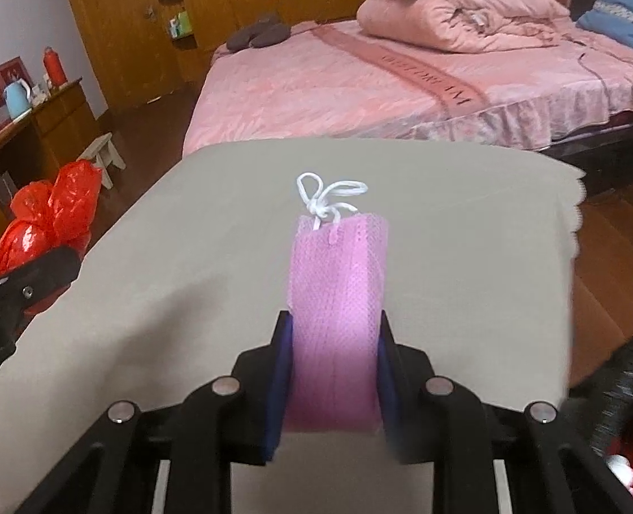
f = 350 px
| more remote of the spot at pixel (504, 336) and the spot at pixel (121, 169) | the spot at pixel (121, 169) |
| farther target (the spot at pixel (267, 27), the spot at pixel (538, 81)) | the spot at pixel (267, 27) |
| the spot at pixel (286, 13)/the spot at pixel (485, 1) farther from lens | the spot at pixel (286, 13) |
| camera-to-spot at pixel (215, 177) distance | 47 centimeters |
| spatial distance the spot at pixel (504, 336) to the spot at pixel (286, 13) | 321 centimeters |
